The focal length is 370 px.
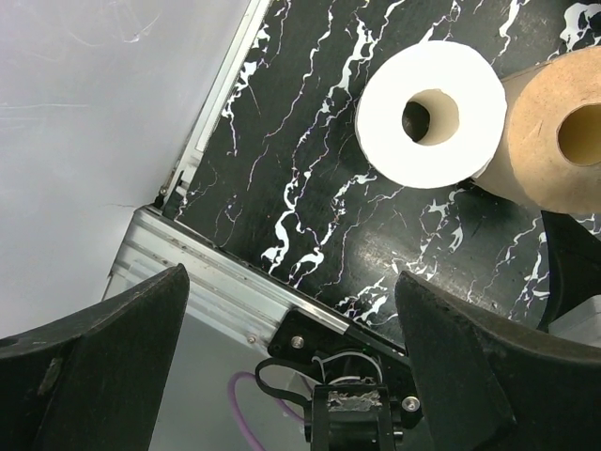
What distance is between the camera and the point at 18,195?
0.238m

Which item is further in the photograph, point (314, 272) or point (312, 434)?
point (314, 272)

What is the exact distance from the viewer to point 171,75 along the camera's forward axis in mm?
328

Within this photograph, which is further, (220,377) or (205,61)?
(220,377)

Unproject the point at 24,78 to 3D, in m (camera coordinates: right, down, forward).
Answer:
(-0.145, -0.081, 0.196)

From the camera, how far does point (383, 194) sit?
0.381 meters

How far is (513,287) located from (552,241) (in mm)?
120

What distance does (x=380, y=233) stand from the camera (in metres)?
0.390

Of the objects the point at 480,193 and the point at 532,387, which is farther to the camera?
the point at 480,193

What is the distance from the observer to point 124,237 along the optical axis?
1.426ft

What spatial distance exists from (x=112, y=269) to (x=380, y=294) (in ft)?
1.056

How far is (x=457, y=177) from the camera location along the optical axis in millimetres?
272

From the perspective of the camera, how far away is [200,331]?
450 millimetres

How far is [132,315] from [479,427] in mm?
90

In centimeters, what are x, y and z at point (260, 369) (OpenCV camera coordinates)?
(-3.7, 15.8, 41.0)

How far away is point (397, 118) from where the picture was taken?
0.269 m

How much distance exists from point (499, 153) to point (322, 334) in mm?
266

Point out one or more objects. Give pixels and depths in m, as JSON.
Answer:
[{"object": "white roll", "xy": [470, 85], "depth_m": 0.257}]
